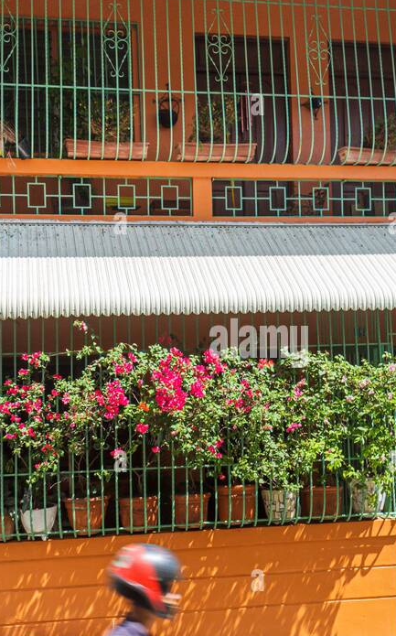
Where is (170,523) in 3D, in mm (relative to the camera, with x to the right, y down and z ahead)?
(-238, 1778, 7604)

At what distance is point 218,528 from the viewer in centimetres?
756

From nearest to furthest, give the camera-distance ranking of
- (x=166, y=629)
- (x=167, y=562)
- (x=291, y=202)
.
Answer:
(x=167, y=562), (x=166, y=629), (x=291, y=202)

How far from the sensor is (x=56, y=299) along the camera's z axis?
7.22 metres

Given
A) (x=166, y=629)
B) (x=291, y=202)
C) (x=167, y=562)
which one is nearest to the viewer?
(x=167, y=562)

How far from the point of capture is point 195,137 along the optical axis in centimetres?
896

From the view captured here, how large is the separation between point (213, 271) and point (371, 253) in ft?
5.31

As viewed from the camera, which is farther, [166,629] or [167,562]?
[166,629]

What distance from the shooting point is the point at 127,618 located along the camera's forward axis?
3222 millimetres

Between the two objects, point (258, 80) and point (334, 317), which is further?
point (258, 80)

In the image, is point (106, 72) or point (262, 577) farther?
point (106, 72)

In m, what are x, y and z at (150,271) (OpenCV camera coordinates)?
(-0.40, -0.39, 7.66)

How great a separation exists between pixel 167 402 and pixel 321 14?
487 cm

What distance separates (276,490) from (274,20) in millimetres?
5056

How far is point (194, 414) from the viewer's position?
705 centimetres

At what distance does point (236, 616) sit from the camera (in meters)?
7.50

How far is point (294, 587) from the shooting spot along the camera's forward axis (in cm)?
762

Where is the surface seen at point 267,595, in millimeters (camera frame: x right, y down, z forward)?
(603, 2417, 7583)

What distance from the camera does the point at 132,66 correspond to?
30.0ft

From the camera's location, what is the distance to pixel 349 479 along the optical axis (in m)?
7.62

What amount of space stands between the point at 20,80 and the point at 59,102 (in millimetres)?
751

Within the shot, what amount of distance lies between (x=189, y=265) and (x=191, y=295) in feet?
1.53

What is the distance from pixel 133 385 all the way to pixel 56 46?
3.90 meters
